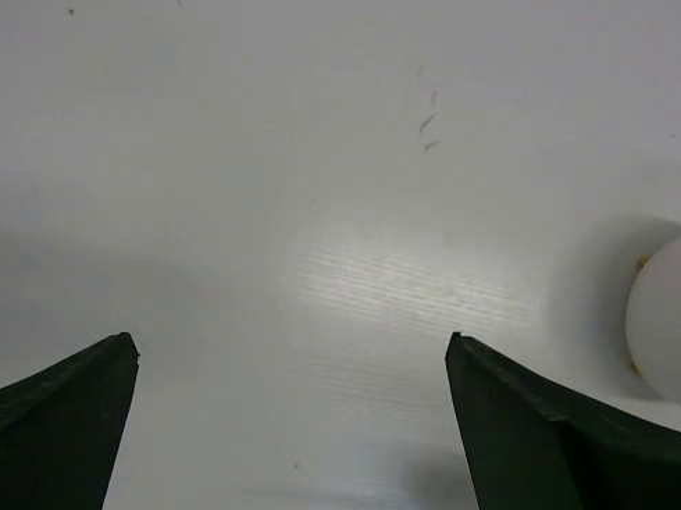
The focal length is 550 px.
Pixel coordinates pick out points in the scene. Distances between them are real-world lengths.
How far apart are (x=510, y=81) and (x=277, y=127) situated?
188 millimetres

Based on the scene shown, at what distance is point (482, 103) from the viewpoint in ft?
1.406

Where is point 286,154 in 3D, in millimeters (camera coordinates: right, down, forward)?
(-39, -72, 393)

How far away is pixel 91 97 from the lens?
0.362m

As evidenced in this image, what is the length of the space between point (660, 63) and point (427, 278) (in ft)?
0.884

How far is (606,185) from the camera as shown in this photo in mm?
455

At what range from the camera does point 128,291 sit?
1.205ft

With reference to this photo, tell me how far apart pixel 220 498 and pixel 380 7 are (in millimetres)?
377

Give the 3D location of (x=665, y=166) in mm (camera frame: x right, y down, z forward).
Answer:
(270, -74, 468)

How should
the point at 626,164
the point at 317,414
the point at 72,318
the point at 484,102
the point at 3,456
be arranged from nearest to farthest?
the point at 3,456 < the point at 72,318 < the point at 317,414 < the point at 484,102 < the point at 626,164

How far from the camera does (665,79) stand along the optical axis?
467 mm

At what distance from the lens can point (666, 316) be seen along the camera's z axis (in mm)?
408

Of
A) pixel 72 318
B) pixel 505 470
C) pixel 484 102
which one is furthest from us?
pixel 484 102

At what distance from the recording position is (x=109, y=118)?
14.36 inches

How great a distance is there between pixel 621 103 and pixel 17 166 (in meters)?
0.460

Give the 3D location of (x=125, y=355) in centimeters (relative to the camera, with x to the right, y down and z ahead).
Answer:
(-5.6, 2.6, 13.8)

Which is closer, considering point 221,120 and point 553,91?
point 221,120

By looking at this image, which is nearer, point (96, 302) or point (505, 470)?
point (505, 470)

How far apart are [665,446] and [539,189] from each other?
1.295 ft

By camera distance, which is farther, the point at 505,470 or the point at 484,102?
the point at 484,102

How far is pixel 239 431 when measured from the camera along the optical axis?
0.385 m

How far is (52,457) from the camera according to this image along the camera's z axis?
97 millimetres

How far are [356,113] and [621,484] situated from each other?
14.32 inches
